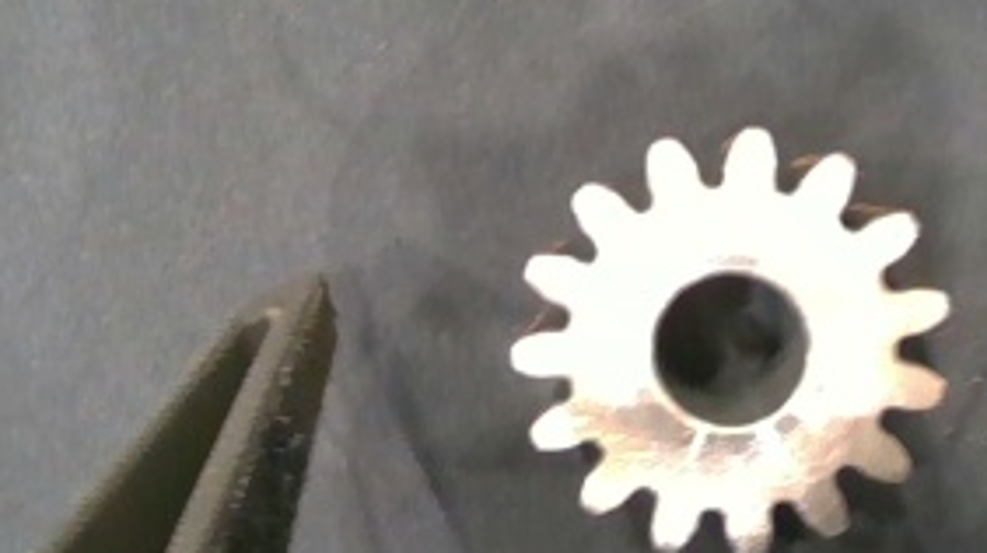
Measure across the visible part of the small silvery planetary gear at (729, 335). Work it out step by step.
True size ≈ 4.0 cm
Edges: (721, 522), (738, 137)
Apparent size = √((738 - 721)² + (522 - 137)²) = 385 px
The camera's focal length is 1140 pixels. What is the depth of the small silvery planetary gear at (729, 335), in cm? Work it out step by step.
Distance = focal length × true size / apparent size = 1140 × 4.0 / 385 = 11.8 cm
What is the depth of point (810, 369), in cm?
11.6
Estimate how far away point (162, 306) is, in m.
0.14
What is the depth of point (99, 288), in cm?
13.9
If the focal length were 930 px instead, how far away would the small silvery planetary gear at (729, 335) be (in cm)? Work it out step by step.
Distance = focal length × true size / apparent size = 930 × 4.0 / 385 = 9.7 cm
